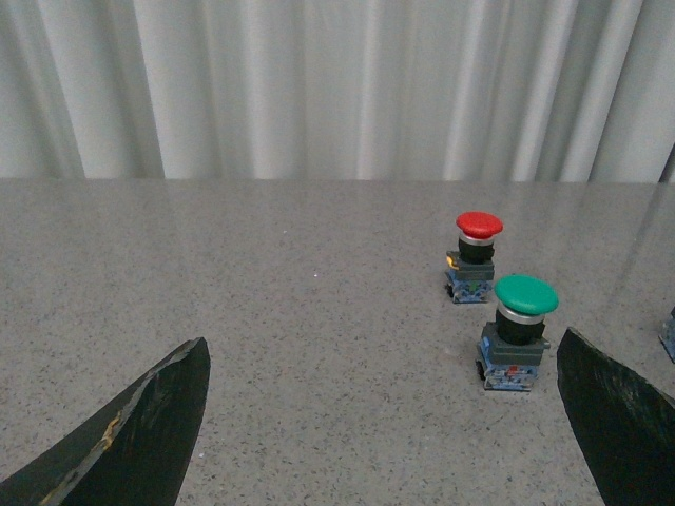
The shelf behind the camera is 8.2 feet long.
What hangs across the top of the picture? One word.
Curtain
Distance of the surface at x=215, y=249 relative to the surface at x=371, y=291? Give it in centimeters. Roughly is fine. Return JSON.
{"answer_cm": 19}
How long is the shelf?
8.2 feet
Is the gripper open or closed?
It is open.
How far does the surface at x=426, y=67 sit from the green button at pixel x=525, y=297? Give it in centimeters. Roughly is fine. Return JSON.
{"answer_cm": 46}
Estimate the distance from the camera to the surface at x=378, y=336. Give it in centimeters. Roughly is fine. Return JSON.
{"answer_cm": 34}
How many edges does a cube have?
A cube has twelve edges.
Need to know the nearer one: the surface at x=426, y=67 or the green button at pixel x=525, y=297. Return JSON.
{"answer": "green button at pixel x=525, y=297"}
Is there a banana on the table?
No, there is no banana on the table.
